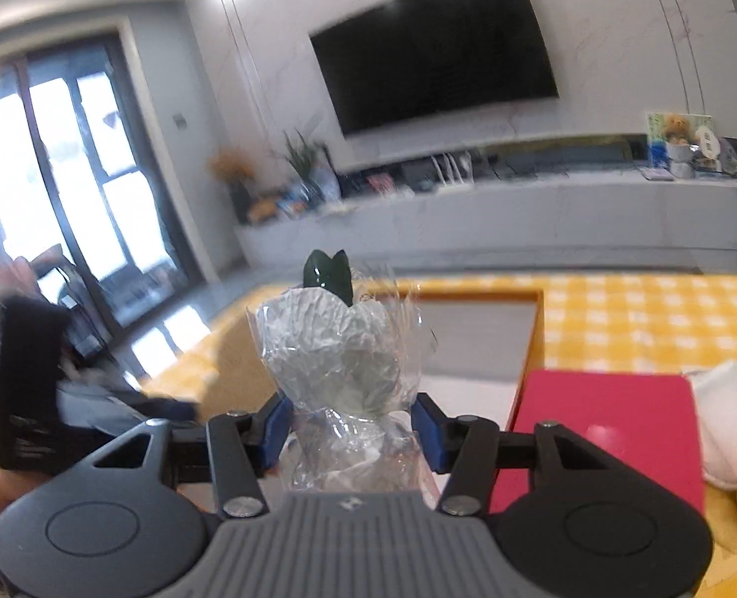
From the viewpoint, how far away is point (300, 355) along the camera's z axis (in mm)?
117

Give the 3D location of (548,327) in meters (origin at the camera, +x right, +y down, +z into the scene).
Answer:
(0.237, 0.036, 0.448)

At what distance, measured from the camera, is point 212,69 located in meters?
2.175

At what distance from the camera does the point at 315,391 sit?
11.6 cm

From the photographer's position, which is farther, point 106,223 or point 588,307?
point 106,223

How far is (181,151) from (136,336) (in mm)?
1357

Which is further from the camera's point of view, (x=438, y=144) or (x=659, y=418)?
(x=438, y=144)

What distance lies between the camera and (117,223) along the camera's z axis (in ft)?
7.332

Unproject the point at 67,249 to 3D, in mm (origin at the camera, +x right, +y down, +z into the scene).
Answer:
(-2094, -374, 1943)

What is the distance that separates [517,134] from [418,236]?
2.444ft

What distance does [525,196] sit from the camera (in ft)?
4.943

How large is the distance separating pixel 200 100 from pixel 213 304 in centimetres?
157.2

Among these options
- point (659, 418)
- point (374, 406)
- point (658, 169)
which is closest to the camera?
point (374, 406)

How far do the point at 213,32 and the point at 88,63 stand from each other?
102.1 cm

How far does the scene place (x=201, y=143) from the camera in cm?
238.0

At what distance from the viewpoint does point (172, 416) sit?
0.231 meters

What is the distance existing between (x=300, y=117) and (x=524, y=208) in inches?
57.02

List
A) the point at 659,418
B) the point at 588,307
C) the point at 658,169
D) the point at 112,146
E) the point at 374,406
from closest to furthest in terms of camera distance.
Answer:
the point at 374,406
the point at 659,418
the point at 588,307
the point at 658,169
the point at 112,146

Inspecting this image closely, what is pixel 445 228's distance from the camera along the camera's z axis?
1789 mm

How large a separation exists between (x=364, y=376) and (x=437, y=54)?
182.5cm

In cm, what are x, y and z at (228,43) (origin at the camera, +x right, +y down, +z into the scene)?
(-95.2, -180.1, 200.1)

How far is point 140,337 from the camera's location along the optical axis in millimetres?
2168

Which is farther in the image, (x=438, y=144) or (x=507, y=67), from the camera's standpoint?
(x=438, y=144)
